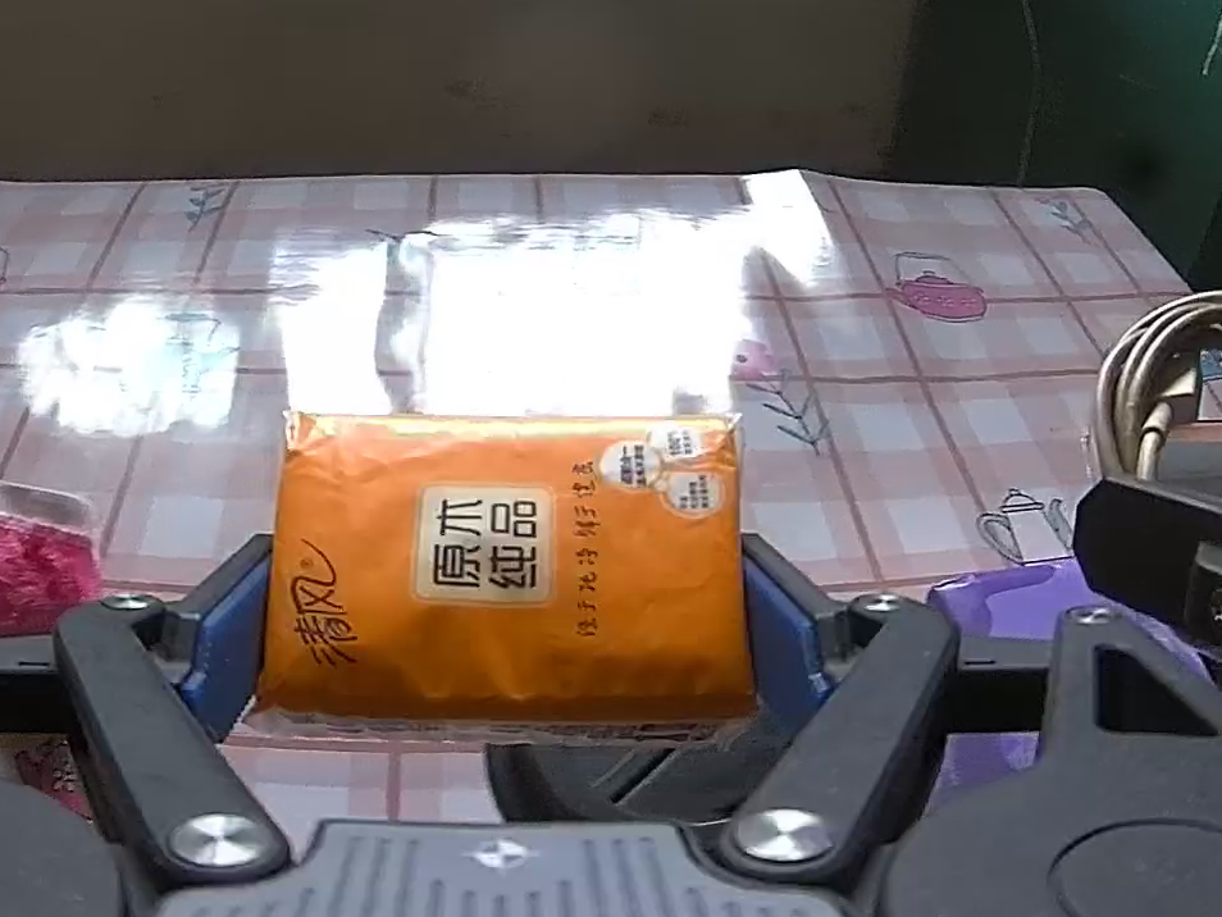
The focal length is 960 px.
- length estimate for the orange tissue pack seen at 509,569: 6.5 cm
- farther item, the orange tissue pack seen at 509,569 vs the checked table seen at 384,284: the checked table
